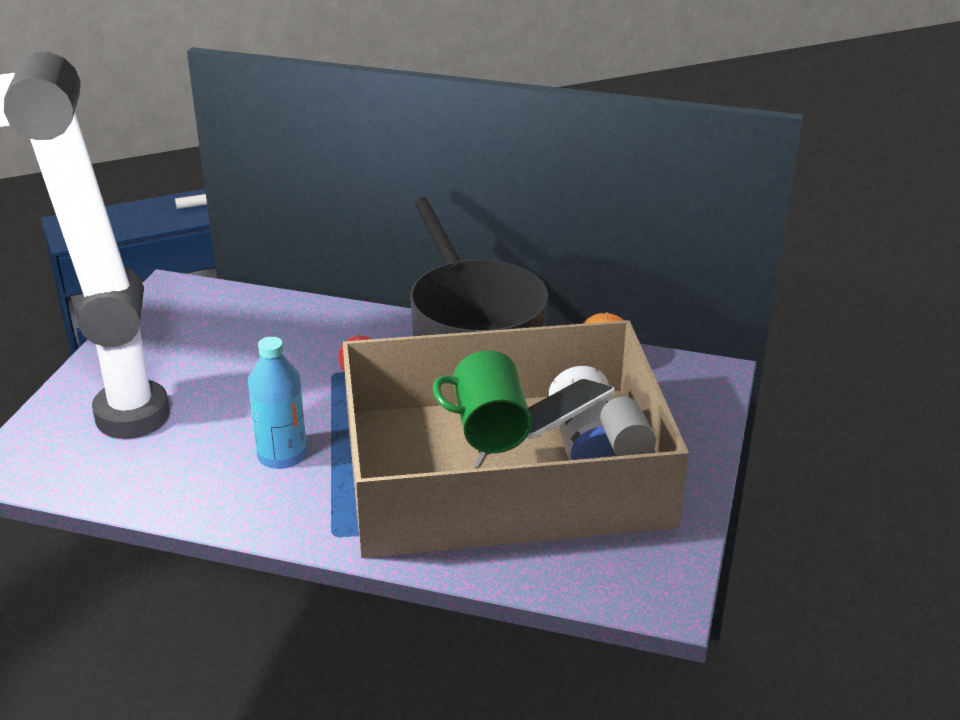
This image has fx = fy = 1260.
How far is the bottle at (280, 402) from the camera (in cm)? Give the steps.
Real span ≈ 6.4 cm
Opposite edges: (251, 405), (301, 400)
Apparent span = sqrt((301 - 251)^2 + (405 - 400)^2) = 50 px
Depth = focal length * real span / apparent span = 1260 * 6.4 / 50 = 161.3 cm
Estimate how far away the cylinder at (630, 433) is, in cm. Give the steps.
Real span ≈ 7.9 cm
Opposite edges: (614, 398), (639, 453)
Apparent span = sqrt((639 - 614)^2 + (453 - 398)^2) = 60 px
Depth = focal length * real span / apparent span = 1260 * 7.9 / 60 = 165.9 cm
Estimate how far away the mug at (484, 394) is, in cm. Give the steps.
Real span ≈ 12.8 cm
Opposite edges: (461, 362), (520, 443)
Apparent span = sqrt((520 - 461)^2 + (443 - 362)^2) = 100 px
Depth = focal length * real span / apparent span = 1260 * 12.8 / 100 = 161.3 cm
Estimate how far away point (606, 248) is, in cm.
210.4
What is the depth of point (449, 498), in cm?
149.9
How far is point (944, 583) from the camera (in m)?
2.66
